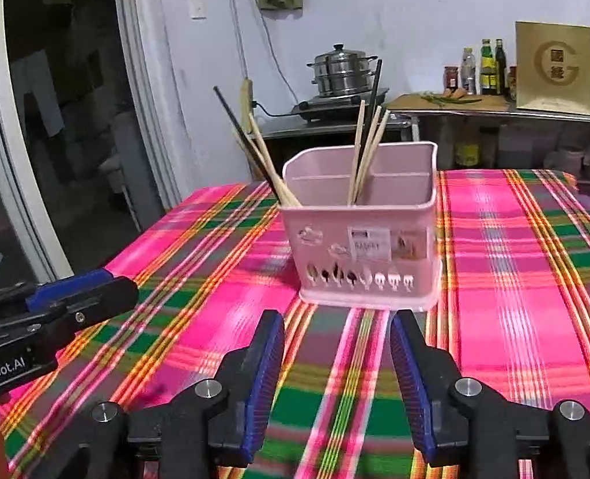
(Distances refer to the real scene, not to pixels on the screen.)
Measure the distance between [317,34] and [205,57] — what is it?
63.9cm

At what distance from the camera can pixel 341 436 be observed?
0.738 ft

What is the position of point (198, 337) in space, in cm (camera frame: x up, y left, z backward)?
(-10.3, 10.3, -35.5)

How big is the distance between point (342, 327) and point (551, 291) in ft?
0.710

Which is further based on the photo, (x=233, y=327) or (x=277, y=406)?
(x=233, y=327)

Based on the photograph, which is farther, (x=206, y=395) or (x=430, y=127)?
(x=430, y=127)

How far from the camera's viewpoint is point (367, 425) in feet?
0.747

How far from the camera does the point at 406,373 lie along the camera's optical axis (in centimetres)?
9.1

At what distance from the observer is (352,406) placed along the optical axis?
0.806ft

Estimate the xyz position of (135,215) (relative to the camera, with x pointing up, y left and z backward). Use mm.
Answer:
(154, 1079, -2220)

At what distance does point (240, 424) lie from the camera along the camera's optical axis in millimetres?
70

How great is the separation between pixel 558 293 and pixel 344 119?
44.87 inches

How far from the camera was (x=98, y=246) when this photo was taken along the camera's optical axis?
8.034 ft

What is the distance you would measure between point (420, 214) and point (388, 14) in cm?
152.7

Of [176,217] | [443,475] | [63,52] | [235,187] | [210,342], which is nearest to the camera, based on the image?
[443,475]

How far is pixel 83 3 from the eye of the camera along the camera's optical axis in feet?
6.619

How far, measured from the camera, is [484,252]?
1.229ft

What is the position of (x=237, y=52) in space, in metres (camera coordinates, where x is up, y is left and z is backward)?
(0.811, 0.272, -1.387)

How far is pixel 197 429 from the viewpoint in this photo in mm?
66

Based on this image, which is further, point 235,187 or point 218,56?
point 218,56

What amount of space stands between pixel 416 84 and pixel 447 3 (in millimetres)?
432

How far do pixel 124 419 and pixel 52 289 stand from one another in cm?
14.4

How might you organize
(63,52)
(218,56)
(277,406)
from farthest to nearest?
(63,52)
(218,56)
(277,406)
